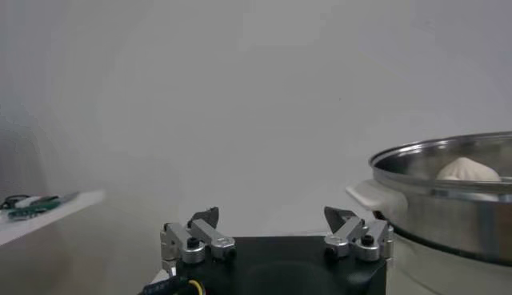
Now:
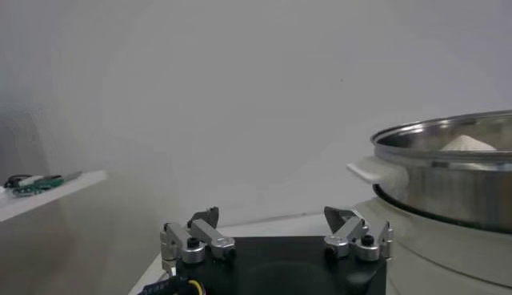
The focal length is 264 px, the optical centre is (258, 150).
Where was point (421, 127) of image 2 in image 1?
[419, 147]
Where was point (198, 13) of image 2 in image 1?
[197, 34]
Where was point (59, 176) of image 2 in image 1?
[56, 197]
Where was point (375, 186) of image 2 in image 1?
[375, 212]
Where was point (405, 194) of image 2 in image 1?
[404, 220]
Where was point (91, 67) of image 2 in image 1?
[92, 87]
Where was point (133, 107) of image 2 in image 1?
[132, 126]
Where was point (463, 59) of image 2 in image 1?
[460, 78]
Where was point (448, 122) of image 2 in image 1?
[446, 142]
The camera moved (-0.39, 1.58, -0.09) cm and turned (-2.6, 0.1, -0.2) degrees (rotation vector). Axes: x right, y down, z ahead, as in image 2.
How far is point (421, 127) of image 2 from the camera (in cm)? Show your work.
In image 1: (419, 147)
Lens distortion: small
Corrected for the turn = (419, 147) rotated by (2.6, -0.1, 0.2) degrees = (419, 136)
Shift in y = 136 − 127 = 9 px, too small to triangulate
Estimated depth ≈ 44.4 cm
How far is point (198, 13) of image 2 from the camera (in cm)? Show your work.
In image 1: (197, 34)
Lens distortion: small
Corrected for the turn = (197, 34) rotated by (2.6, -0.1, 0.2) degrees = (196, 19)
Shift in y = 19 − 13 = 6 px, too small to triangulate
Estimated depth ≈ 60.6 cm
